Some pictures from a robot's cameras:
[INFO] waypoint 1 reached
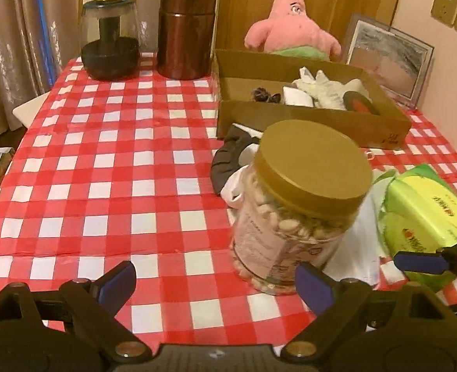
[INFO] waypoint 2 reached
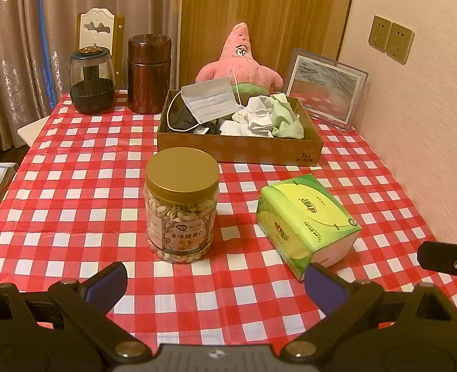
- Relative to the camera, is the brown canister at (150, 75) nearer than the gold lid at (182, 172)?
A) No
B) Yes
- A) No
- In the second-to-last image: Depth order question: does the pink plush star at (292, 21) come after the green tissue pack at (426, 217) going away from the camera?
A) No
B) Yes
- B) Yes
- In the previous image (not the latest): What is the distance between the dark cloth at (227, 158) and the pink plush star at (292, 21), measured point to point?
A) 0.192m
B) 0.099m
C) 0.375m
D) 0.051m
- C) 0.375m
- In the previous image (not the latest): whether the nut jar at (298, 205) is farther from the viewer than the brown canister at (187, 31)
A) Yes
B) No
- B) No
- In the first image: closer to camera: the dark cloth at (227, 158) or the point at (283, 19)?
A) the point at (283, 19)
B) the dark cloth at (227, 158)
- B) the dark cloth at (227, 158)
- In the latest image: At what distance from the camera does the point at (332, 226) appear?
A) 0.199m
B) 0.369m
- B) 0.369m
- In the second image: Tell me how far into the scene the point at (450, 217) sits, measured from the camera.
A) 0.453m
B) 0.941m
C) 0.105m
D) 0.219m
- A) 0.453m
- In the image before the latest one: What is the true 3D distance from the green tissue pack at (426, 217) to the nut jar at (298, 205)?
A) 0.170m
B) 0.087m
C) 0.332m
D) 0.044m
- A) 0.170m
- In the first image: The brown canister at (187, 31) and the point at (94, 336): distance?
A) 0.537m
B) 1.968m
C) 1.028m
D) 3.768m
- A) 0.537m
